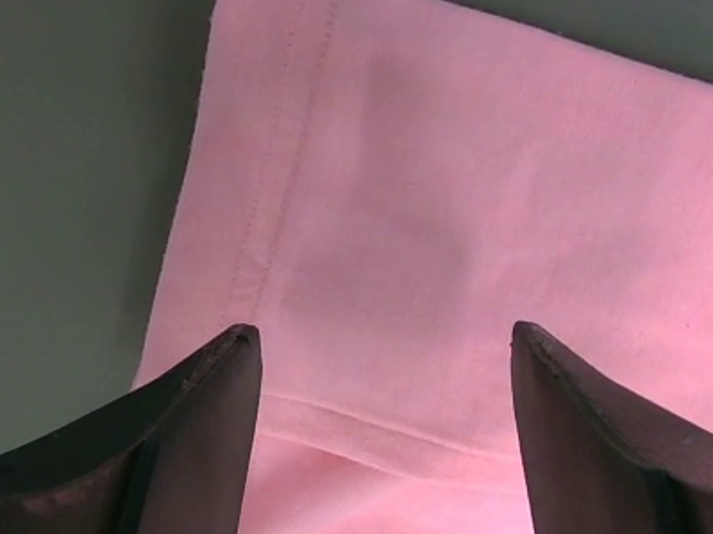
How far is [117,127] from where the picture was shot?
0.164 metres

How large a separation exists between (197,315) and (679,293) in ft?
0.398

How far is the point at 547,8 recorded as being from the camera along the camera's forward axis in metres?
0.152

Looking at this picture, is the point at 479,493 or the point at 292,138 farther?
the point at 479,493

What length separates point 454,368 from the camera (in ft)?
0.591

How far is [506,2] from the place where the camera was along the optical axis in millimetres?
152

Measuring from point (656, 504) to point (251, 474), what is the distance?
14.1cm

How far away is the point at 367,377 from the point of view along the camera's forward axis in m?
0.181

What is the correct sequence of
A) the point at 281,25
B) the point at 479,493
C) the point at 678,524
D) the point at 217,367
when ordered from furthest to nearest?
the point at 479,493
the point at 281,25
the point at 217,367
the point at 678,524

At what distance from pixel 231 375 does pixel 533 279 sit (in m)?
0.083

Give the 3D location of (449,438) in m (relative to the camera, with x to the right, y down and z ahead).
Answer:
(0.025, 0.046, 0.187)

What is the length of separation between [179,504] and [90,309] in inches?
3.88

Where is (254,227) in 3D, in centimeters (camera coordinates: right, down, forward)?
(-2.4, -1.0, 16.9)

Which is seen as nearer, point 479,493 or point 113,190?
point 113,190

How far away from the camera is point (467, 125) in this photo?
160 mm

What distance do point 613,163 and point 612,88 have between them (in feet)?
0.057

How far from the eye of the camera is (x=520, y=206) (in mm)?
166

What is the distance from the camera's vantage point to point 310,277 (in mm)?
173

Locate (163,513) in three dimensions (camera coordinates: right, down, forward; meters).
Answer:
(-0.024, 0.031, 0.089)

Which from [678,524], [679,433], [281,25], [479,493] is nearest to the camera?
[678,524]

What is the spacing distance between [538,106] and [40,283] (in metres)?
0.130

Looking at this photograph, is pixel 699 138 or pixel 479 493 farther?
pixel 479 493

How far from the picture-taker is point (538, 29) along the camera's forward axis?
15.3cm
